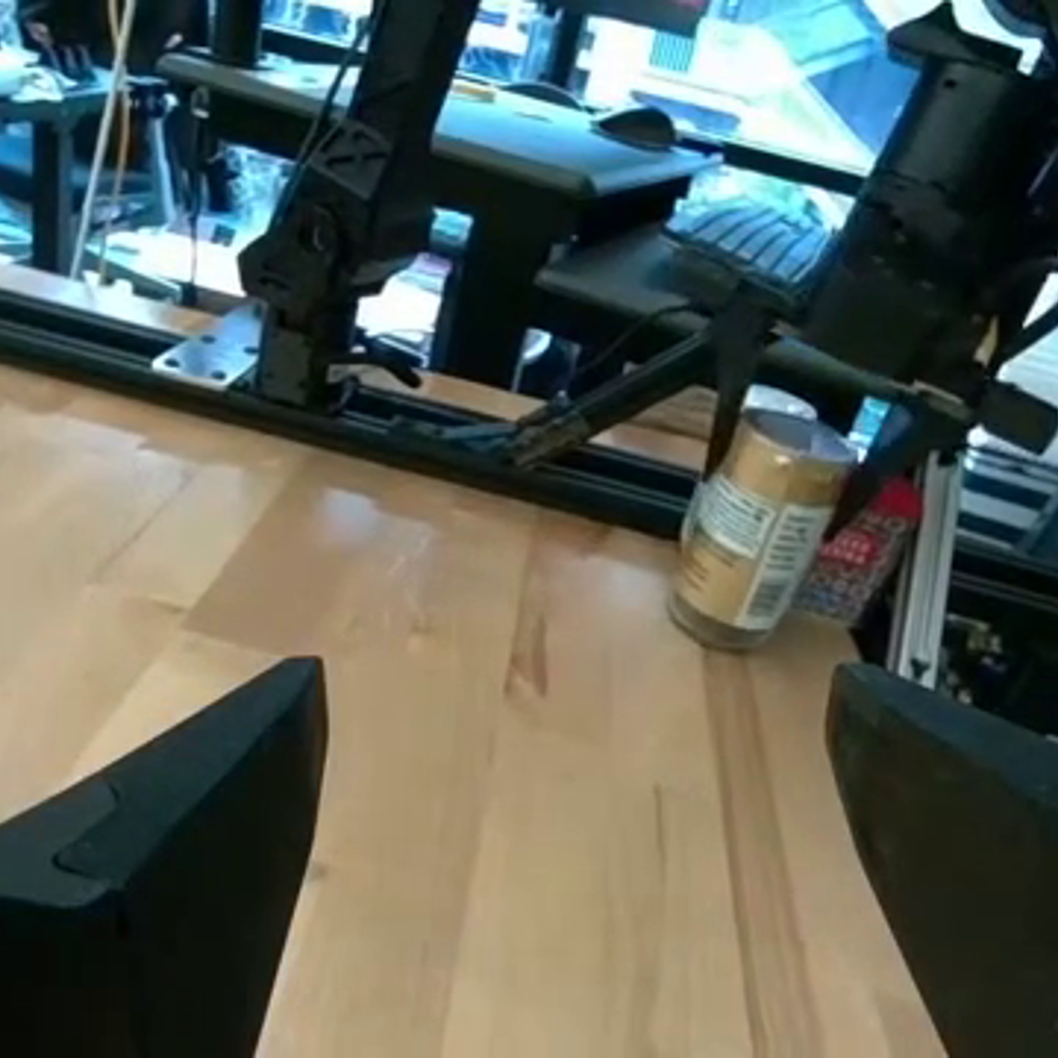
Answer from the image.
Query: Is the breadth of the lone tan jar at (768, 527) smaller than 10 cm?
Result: yes
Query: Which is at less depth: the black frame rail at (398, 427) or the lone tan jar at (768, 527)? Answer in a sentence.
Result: Of the black frame rail at (398, 427) and the lone tan jar at (768, 527), nearest the camera position is the lone tan jar.
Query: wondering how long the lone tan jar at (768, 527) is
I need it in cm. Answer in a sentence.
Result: End to end, the lone tan jar at (768, 527) spans about 12.1 cm.
